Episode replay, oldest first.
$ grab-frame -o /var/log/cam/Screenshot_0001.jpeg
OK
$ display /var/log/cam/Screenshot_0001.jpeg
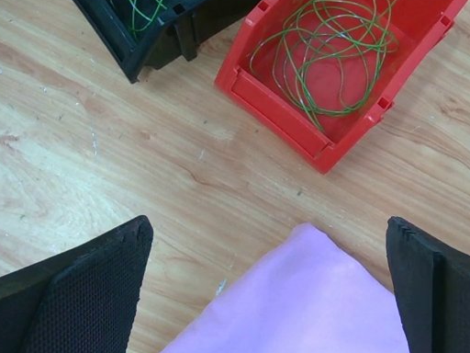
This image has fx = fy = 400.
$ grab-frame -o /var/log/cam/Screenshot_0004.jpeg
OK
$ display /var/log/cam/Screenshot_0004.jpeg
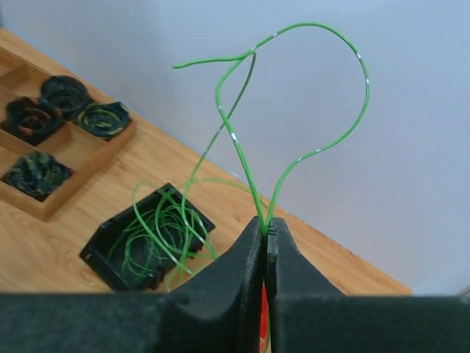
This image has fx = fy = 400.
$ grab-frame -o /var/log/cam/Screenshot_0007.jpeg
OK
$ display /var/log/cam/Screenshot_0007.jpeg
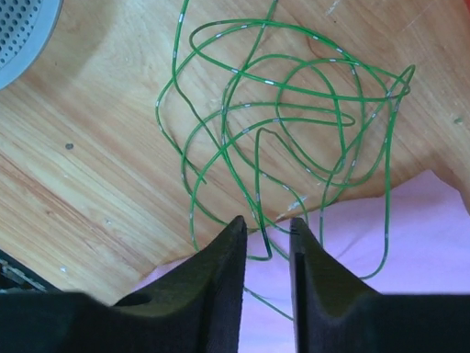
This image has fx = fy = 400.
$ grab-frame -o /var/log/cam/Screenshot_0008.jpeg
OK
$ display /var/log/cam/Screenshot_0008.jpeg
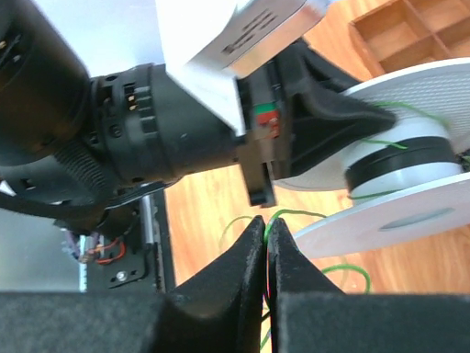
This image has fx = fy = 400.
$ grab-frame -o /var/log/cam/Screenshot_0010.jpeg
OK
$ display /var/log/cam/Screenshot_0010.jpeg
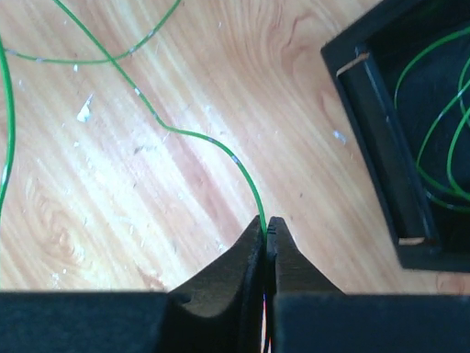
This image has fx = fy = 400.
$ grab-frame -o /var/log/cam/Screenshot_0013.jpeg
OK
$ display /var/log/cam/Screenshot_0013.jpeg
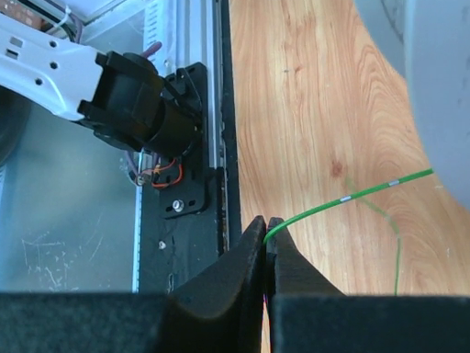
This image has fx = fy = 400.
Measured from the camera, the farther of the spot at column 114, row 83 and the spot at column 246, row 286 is the spot at column 114, row 83.
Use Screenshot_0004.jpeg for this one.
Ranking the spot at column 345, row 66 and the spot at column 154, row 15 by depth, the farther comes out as the spot at column 154, row 15.
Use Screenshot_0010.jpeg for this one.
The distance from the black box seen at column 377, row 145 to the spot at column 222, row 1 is 12.6 centimetres.
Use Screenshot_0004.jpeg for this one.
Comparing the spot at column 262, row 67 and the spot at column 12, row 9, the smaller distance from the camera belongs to the spot at column 262, row 67.
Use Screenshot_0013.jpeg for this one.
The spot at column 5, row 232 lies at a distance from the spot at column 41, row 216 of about 10.0 centimetres.
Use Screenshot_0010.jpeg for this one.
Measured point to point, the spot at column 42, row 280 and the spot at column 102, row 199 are 7.2 centimetres apart.
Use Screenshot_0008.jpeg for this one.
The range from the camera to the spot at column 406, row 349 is 2.9 centimetres.
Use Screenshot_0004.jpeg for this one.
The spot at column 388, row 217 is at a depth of 73.3 centimetres.
